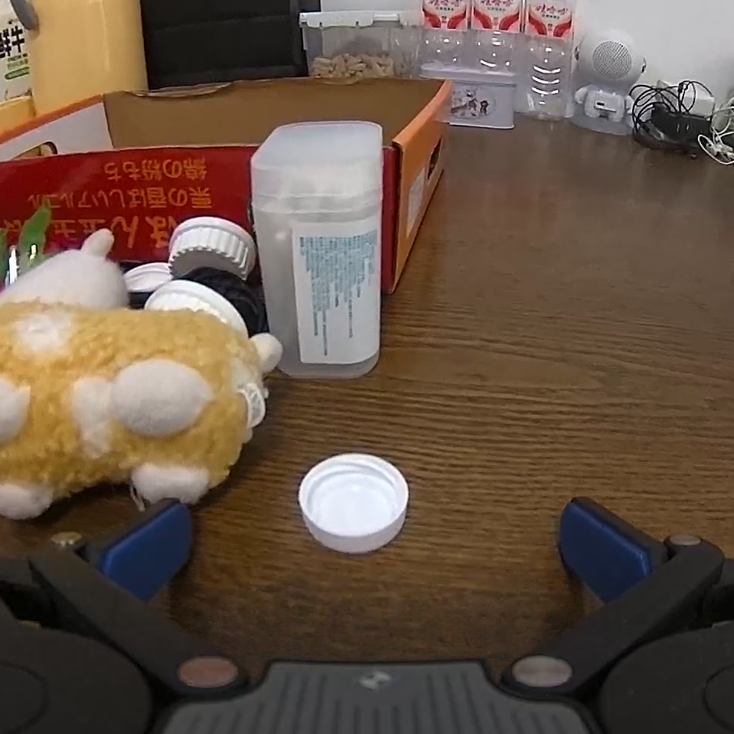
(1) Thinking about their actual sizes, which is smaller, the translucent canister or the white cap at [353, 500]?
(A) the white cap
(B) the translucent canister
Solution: (A)
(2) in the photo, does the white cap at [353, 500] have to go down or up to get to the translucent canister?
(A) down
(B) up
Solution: (B)
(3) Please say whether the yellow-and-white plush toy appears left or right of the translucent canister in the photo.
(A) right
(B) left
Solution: (B)
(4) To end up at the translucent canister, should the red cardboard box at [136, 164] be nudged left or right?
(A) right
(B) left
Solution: (A)
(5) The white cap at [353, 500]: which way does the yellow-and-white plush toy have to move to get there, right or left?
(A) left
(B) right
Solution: (B)
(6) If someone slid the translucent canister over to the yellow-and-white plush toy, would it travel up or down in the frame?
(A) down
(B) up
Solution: (A)
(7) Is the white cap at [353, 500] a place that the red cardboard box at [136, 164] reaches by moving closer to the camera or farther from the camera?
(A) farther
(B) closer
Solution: (B)
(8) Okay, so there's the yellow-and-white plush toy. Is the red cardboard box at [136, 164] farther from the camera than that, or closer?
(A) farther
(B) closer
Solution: (A)
